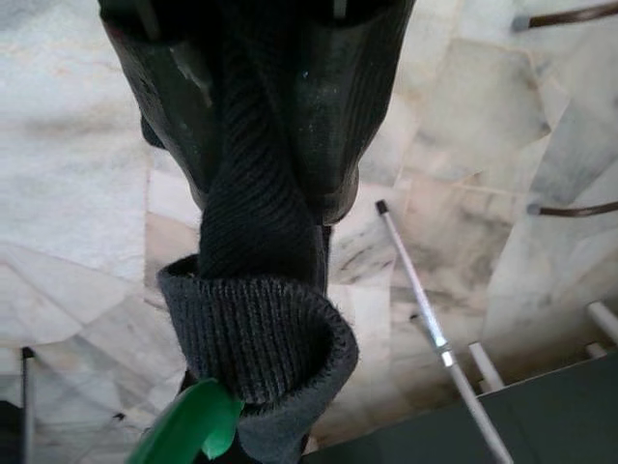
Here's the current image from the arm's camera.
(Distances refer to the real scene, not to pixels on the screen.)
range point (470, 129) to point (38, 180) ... 94.9 centimeters
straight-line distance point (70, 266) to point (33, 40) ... 51.7 centimeters
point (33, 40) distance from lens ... 69.5 centimeters
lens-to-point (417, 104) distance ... 81.2 centimeters
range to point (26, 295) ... 100.8 centimeters
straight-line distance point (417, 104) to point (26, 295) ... 106.7 centimeters
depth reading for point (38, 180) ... 84.2 centimeters
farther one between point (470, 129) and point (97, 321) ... point (97, 321)
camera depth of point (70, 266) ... 96.8 centimeters
